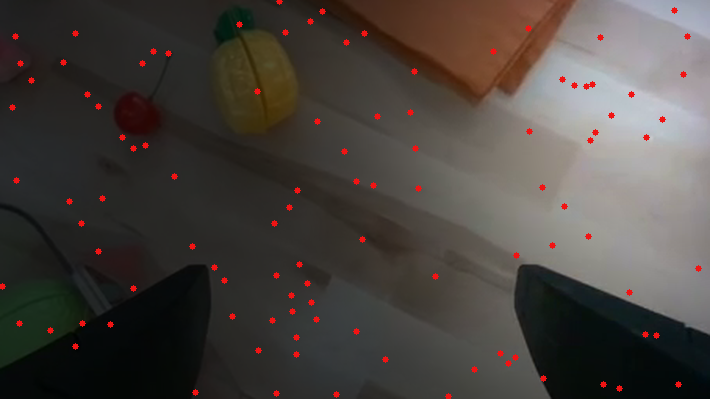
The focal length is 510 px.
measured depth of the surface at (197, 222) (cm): 31
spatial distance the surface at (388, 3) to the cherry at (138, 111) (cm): 16
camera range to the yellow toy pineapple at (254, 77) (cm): 27
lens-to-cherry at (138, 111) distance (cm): 30
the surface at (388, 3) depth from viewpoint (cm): 30
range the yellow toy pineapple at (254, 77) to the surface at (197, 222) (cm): 10
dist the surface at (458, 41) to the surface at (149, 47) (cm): 19
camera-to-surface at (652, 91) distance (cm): 30
